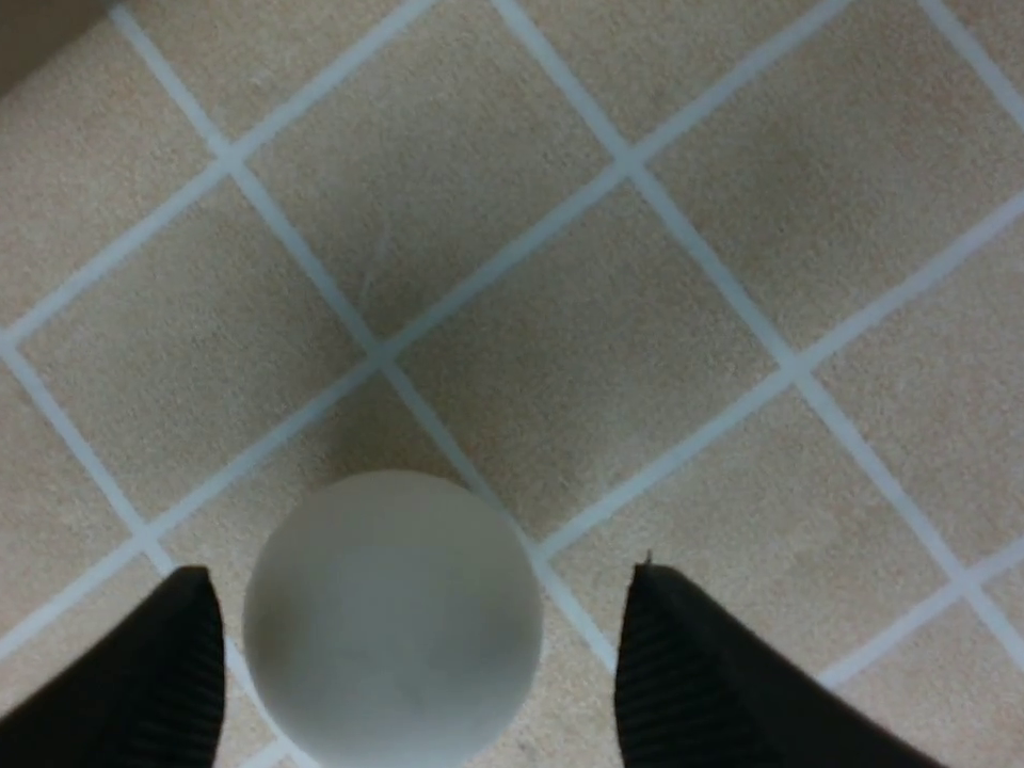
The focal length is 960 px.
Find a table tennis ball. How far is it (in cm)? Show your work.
Position in the image: (392, 606)
Endpoints: (244, 619), (542, 619)
Span in pixels = 542 − 244 = 298 px
Physical span ≈ 3.7 cm
Depth = focal length × physical span / span in pixels = 960 × 3.7 / 298 = 11.9 cm
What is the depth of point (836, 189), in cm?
14.2
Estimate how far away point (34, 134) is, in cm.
15.4
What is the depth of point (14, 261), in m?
0.155
